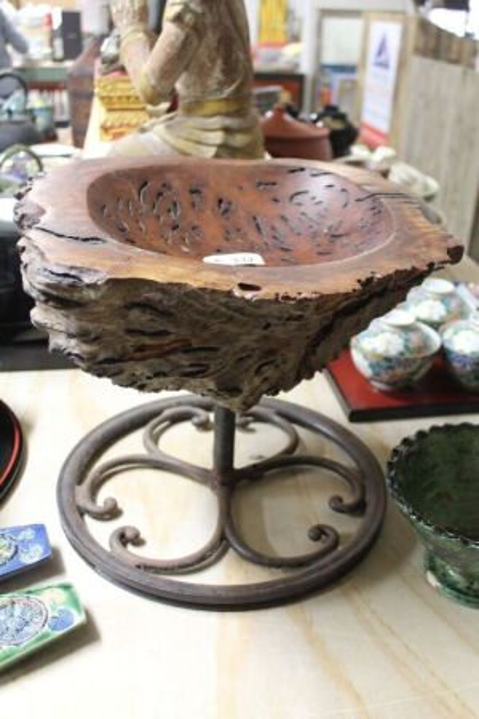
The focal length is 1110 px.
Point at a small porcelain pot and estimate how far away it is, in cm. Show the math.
Pixel: (395, 350)
Edge pixels: (355, 363), (438, 334)
Size in pixels = √((438 − 355)² + (363 − 334)²) = 88 px
Actual size ≈ 8.7 cm
Depth = focal length × actual size ÷ size in pixels = 1110 × 8.7 ÷ 88 = 109.7 cm
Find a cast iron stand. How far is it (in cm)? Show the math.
Pixel: (224, 491)
Edge pixels: (58, 494), (383, 510)
Size in pixels = √((383 − 58)² + (510 − 494)²) = 325 px
Actual size ≈ 27.2 cm
Depth = focal length × actual size ÷ size in pixels = 1110 × 27.2 ÷ 325 = 92.9 cm
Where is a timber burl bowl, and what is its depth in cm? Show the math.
Pixel: (200, 305)
Edge pixels: (24, 274), (459, 258)
Size in pixels = √((459 − 24)² + (274 − 258)²) = 435 px
Actual size ≈ 30.6 cm
Depth = focal length × actual size ÷ size in pixels = 1110 × 30.6 ÷ 435 = 78.1 cm
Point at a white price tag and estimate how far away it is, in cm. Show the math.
Pixel: (235, 259)
Edge pixels: (203, 259), (262, 259)
Size in pixels = 262 − 203 = 59 px
Actual size ≈ 4.4 cm
Depth = focal length × actual size ÷ size in pixels = 1110 × 4.4 ÷ 59 = 82.8 cm
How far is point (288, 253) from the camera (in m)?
0.94
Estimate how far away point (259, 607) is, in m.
0.85
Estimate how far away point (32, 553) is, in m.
0.86
